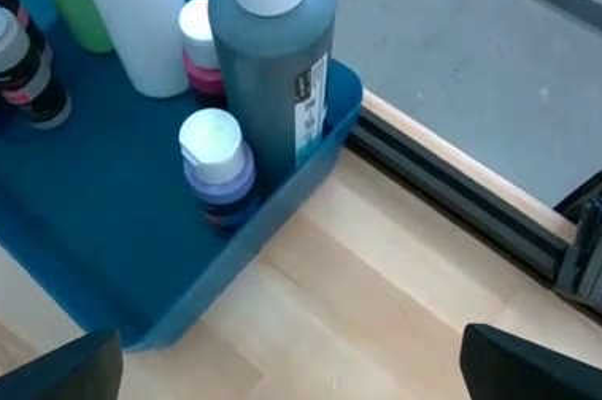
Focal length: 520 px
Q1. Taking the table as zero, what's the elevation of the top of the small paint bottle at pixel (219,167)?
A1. 0.100 metres.

